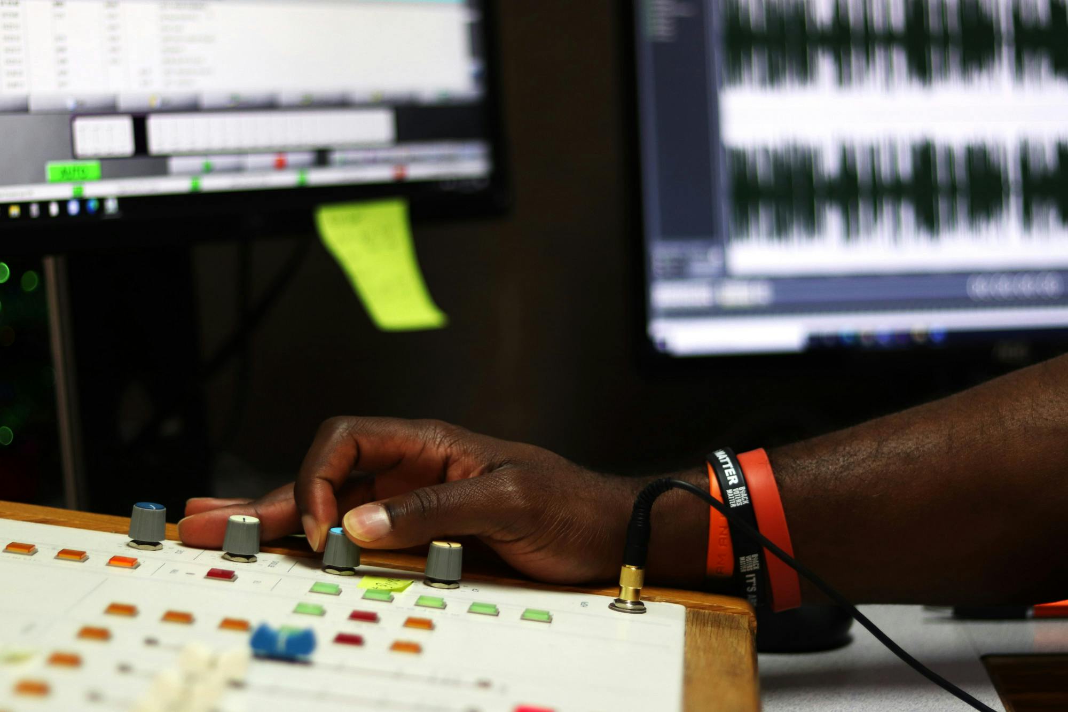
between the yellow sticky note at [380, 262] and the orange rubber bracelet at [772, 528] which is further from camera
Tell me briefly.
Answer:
That's the yellow sticky note.
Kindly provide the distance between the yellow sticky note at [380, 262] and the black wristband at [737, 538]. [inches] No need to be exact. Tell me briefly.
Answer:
roughly 10 inches
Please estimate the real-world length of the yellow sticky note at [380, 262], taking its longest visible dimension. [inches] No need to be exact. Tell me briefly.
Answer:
Estimated 3 inches.
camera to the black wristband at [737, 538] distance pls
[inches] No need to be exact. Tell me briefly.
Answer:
Roughly 21 inches.
